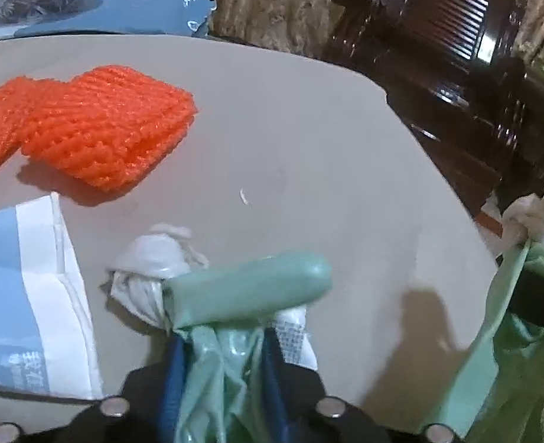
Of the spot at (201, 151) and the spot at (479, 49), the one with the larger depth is the spot at (479, 49).
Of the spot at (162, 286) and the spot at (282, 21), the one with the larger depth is the spot at (282, 21).
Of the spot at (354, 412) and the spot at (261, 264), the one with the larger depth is the spot at (261, 264).
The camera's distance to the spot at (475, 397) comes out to 0.102 metres.
